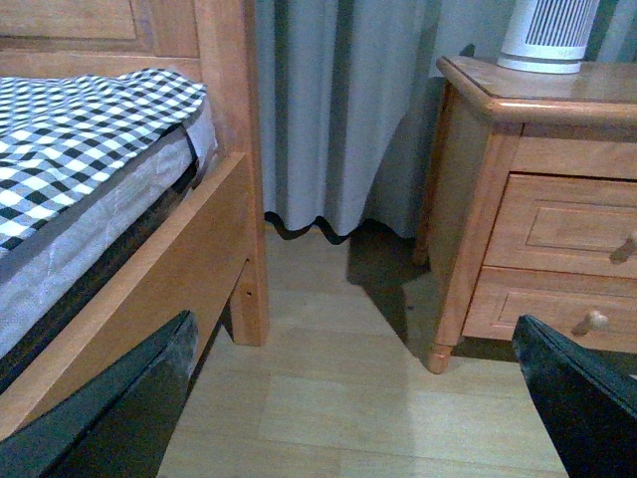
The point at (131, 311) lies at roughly 29 centimeters from the camera.
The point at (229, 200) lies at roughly 49 centimeters from the camera.
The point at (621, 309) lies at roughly 58 centimeters from the camera.
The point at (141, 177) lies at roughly 35 centimeters from the camera.
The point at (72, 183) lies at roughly 27 centimeters from the camera.
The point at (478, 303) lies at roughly 60 centimeters from the camera.
